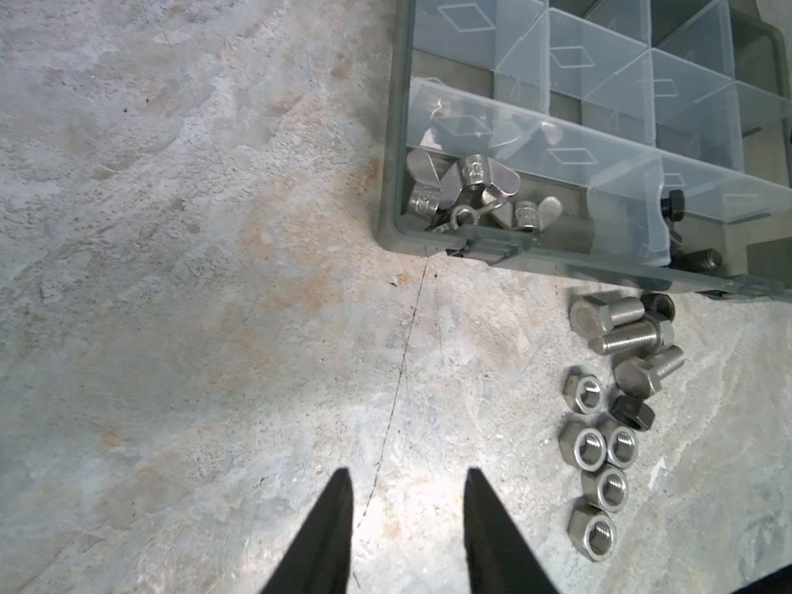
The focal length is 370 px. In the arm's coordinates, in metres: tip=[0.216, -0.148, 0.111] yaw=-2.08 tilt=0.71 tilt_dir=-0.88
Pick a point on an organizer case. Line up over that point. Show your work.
Organizer case: pixel (602, 271)
Where the gripper would land: (344, 415)
Offset right in the picture ≈ 0.135 m
Offset up in the picture ≈ 0.071 m
Picture right, in the arm's axes = (cos(yaw), sin(yaw)) = (cos(-2.08), sin(-2.08)) = (-0.487, -0.873)
Picture up, in the arm's axes = (-sin(yaw), cos(yaw)) = (0.873, -0.487)
Move = offset right × picture right + offset up × picture up = 0.135 × (-0.487, -0.873) + 0.071 × (0.873, -0.487) = (-0.004, -0.152) m
Target = tip + move = (0.216, -0.148) + (-0.004, -0.152) = (0.212, -0.300) m
Distance to move = √((-0.004)² + (-0.152)²) = 0.152 m
Lined up before the move (within 0.02 m)? 0.152 ≥ 0.02, so no
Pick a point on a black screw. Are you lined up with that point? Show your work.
Black screw: pixel (671, 204)
Where the gripper would land: (344, 415)
Offset right in the picture ≈ 0.213 m
Offset up in the picture ≈ 0.120 m
Picture right, in the arm's axes = (cos(yaw), sin(yaw)) = (cos(-2.08), sin(-2.08)) = (-0.487, -0.873)
Picture up, in the arm's axes = (-sin(yaw), cos(yaw)) = (0.873, -0.487)
Move = offset right × picture right + offset up × picture up = 0.213 × (-0.487, -0.873) + 0.120 × (0.873, -0.487) = (0.001, -0.244) m
Target = tip + move = (0.216, -0.148) + (0.001, -0.244) = (0.217, -0.392) m
Distance to move = √(0.001² + (-0.244)²) = 0.244 m
Lined up (within 0.02 m)? 0.244 ≥ 0.02, so no
